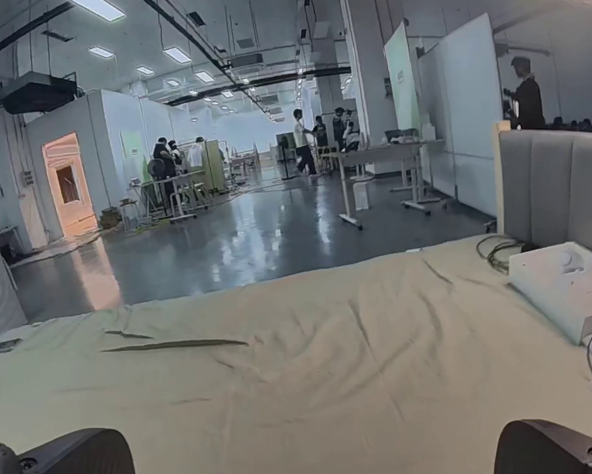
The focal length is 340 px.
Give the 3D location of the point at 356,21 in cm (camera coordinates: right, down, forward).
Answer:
(102.9, -387.5, 522.8)

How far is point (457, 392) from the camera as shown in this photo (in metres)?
0.439

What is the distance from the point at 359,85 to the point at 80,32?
5.641 m

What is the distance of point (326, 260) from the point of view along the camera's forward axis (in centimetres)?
257.3

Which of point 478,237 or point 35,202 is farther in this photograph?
point 35,202

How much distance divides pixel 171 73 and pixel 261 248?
18.911 feet

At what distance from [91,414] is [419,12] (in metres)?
7.278

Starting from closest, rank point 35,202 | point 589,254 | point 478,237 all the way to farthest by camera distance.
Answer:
1. point 589,254
2. point 478,237
3. point 35,202

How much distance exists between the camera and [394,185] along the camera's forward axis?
4875mm

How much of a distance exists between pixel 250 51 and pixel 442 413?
26.249 feet

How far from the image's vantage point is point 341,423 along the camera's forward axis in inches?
17.11

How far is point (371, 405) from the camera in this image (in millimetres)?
457

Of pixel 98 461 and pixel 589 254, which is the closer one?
pixel 98 461

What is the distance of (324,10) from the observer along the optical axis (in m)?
6.066

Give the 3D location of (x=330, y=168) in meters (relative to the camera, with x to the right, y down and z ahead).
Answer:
(0.676, -1.390, 6.707)

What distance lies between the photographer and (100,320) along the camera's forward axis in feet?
3.127

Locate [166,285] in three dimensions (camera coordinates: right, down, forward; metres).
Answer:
(-1.117, 0.396, 2.756)

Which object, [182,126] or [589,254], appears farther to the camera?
[182,126]

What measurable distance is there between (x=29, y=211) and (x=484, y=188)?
26.700 ft

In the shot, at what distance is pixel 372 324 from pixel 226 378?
31.7cm

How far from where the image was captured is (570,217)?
0.681 meters

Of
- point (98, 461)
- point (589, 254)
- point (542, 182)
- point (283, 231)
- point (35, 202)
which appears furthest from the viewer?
point (35, 202)

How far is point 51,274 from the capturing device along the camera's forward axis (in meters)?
4.094
